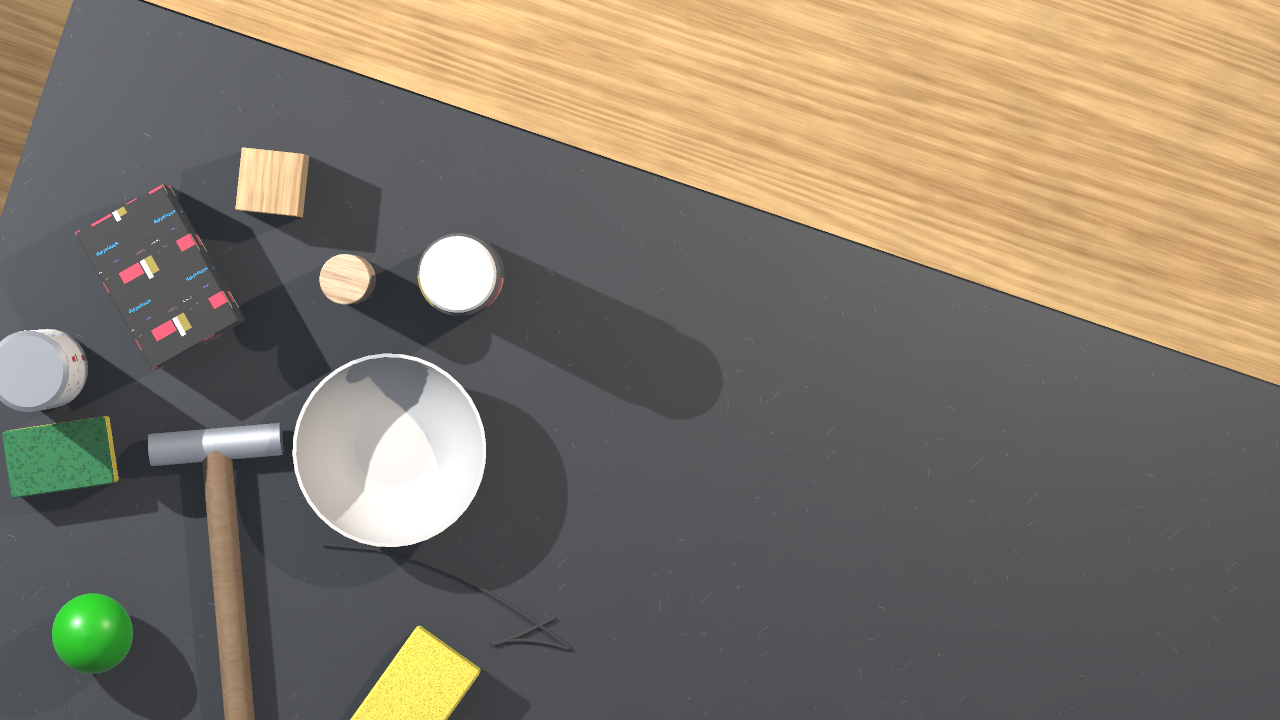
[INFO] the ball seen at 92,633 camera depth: 3.41 m
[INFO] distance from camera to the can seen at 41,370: 3.35 m
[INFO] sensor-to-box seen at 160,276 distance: 3.40 m
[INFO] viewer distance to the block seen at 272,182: 3.41 m
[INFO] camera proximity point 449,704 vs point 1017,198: point 449,704
